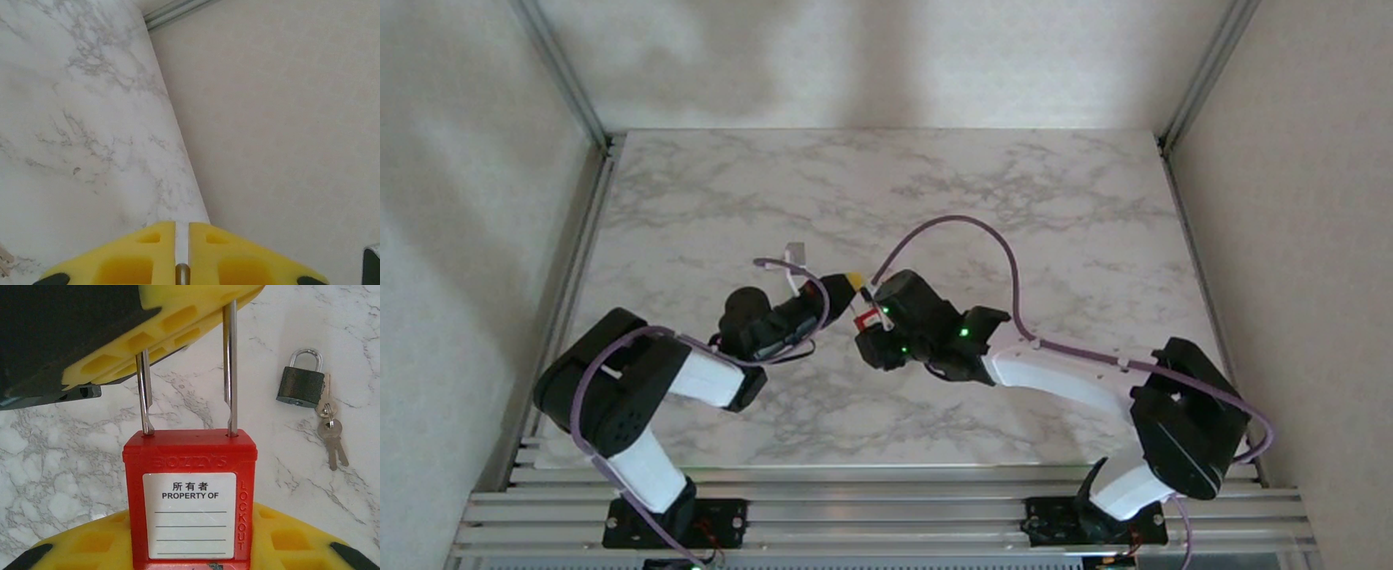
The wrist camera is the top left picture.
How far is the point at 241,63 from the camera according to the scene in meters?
0.757

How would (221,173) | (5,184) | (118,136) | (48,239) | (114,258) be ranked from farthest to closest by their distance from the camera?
(221,173)
(118,136)
(48,239)
(5,184)
(114,258)

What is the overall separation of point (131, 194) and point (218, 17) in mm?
538

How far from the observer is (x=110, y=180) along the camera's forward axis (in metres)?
0.367

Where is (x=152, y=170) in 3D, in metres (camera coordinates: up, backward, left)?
(-0.042, -0.496, 0.056)

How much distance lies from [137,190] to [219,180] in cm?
35.3

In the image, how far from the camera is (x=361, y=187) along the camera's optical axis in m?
0.675

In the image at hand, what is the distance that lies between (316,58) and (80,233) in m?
0.621

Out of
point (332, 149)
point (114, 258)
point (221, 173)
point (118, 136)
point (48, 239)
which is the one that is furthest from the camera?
point (221, 173)

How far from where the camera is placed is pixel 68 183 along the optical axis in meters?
0.294

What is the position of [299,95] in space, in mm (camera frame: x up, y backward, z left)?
(102, -719, -235)

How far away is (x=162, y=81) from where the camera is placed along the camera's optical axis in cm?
72.7

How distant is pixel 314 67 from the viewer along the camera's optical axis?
714 mm

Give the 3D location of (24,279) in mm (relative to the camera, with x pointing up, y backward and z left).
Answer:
(-90, -215, 109)

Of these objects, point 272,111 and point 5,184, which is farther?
point 272,111

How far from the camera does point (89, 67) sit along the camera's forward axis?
414mm

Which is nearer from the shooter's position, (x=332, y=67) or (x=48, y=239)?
(x=48, y=239)

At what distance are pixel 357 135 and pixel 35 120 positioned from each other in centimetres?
62.3

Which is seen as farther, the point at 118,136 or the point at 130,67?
the point at 130,67

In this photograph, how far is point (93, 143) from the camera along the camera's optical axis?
35.8cm

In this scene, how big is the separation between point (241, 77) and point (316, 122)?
0.624ft

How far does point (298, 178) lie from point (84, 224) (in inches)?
20.65

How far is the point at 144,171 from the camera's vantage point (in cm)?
46.4
